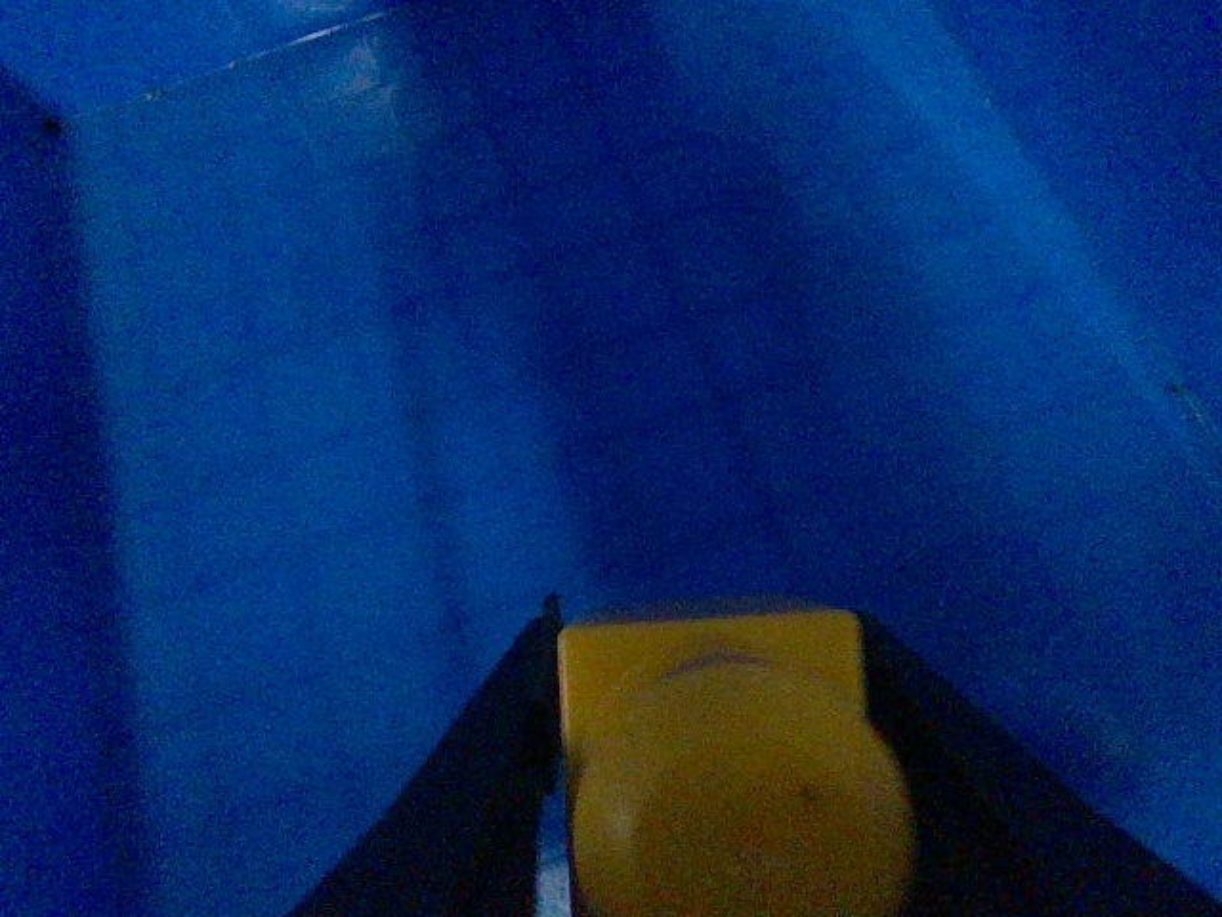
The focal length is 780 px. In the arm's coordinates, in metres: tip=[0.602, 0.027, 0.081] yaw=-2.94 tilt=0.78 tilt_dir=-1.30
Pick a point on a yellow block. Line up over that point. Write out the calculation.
Yellow block: pixel (726, 765)
Going straight down, the gripper lands at: (697, 655)
Gap right in the image: about 0.002 m
Gap up in the image: about -0.011 m
Image right, in the arm's axes = (cos(yaw), sin(yaw)) = (cos(-2.94), sin(-2.94)) = (-0.980, -0.200)
Image up, in the arm's axes = (-sin(yaw), cos(yaw)) = (0.200, -0.980)
Move = gap right * image right + gap up * image up = 0.002 * (-0.980, -0.200) + (-0.011) * (0.200, -0.980) = (-0.004, 0.010) m
New position = tip + move = (0.602, 0.027) + (-0.004, 0.010) = (0.598, 0.037) m
Length of the move = sqrt((-0.004)^2 + 0.010^2) = 0.011 m
Lined up before the move (within 0.02 m)? 0.011 < 0.02, so yes
